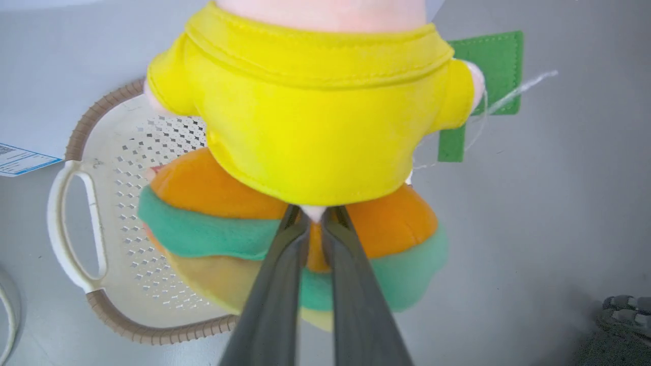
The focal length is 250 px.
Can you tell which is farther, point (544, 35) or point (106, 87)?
point (544, 35)

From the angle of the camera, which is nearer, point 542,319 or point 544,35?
point 542,319

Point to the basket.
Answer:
[65,218]

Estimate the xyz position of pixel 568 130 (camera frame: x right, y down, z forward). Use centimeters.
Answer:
(47.0, -8.8, 44.4)

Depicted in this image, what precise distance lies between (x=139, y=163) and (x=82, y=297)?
0.732ft

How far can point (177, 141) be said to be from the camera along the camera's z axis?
0.331 metres

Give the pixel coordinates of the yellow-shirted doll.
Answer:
(315, 116)

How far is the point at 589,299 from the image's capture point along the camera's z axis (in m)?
0.377

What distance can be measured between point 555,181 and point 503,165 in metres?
0.101

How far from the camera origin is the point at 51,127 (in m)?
0.266

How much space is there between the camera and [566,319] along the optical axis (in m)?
0.370

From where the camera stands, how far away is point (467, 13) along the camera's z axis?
48.4cm

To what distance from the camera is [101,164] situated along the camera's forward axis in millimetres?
255

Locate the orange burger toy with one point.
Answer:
(203, 213)

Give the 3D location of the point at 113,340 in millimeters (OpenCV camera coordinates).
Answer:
(-294, 232, 336)

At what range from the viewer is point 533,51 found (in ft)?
1.570

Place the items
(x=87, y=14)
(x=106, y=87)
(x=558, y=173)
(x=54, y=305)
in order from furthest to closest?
(x=558, y=173) > (x=54, y=305) > (x=106, y=87) > (x=87, y=14)

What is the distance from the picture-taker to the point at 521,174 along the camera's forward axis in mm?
420

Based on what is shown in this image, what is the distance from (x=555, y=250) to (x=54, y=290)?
776 millimetres

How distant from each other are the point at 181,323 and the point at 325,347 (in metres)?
0.229
